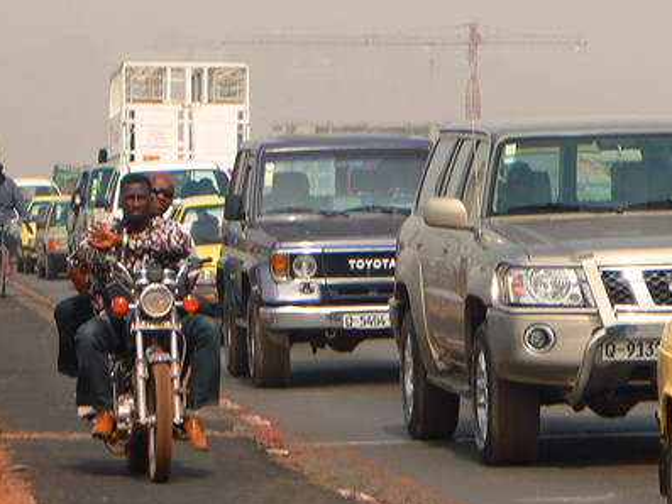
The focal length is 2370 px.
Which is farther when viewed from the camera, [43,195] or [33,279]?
[43,195]

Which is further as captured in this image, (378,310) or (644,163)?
(378,310)

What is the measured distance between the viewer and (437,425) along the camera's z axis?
15.8 meters

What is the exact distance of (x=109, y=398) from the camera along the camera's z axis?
1342 centimetres

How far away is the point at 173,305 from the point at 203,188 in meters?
21.8

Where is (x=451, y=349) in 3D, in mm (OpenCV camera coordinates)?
(732, 620, 15079)

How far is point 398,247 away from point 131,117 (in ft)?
112

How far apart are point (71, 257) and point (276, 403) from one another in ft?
16.3

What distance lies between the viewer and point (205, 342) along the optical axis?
1348cm

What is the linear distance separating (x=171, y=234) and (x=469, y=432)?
3.82 m

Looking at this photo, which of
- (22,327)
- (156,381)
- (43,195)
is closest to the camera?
(156,381)

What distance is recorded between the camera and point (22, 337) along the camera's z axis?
26.7m

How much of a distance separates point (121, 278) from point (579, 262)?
2.60 m

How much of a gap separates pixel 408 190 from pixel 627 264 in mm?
7564

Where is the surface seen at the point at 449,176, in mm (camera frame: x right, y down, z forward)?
(767, -511, 16037)

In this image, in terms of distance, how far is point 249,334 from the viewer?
20652 millimetres

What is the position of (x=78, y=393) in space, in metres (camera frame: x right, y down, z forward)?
(-1.44, 0.79, 13.38)

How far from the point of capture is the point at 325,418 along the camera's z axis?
17.4m

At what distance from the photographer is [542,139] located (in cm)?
1504

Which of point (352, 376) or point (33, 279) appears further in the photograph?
point (33, 279)

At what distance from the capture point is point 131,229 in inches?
532

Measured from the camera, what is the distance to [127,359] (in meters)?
13.5

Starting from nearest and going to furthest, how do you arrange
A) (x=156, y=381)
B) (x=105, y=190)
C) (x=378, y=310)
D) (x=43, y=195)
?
(x=156, y=381) → (x=378, y=310) → (x=105, y=190) → (x=43, y=195)
